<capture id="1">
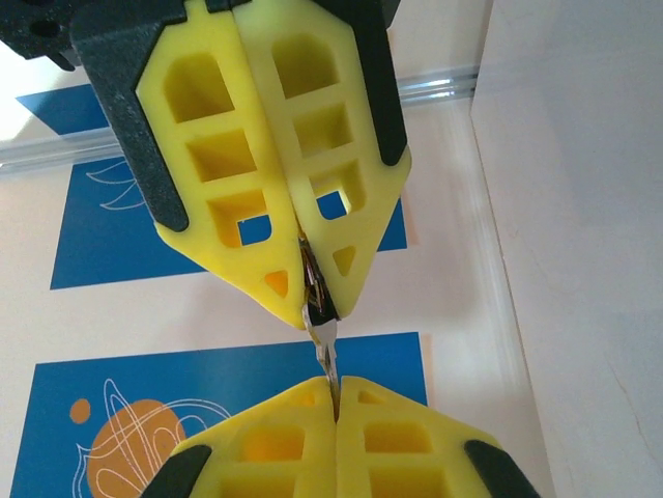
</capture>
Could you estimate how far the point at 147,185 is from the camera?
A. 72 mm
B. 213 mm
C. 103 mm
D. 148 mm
A
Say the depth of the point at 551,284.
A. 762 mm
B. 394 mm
B
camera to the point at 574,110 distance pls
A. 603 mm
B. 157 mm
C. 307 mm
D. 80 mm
C
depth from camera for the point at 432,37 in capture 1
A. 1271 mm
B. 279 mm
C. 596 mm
C
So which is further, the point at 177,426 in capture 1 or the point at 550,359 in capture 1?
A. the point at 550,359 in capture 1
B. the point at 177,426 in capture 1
B
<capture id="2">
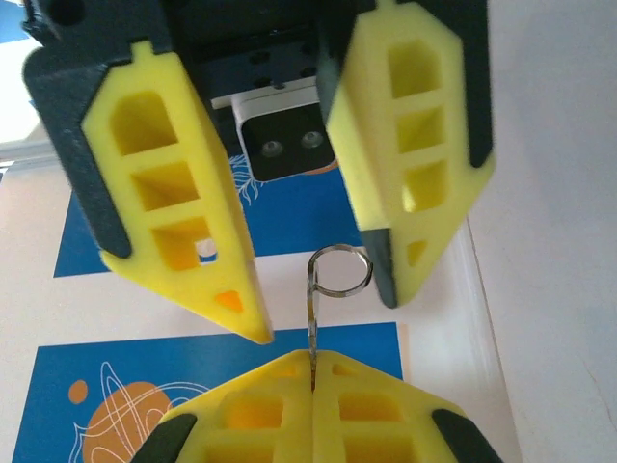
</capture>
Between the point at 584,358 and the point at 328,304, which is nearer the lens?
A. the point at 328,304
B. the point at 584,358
B
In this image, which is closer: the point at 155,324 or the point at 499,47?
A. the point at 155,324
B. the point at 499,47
B
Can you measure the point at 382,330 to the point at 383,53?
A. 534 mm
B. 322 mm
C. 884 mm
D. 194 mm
A
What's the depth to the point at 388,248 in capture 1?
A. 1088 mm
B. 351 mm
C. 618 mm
C
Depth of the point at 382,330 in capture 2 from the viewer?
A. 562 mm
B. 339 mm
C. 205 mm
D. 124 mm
A
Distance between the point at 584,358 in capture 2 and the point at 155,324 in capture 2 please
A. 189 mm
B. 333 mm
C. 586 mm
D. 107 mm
C
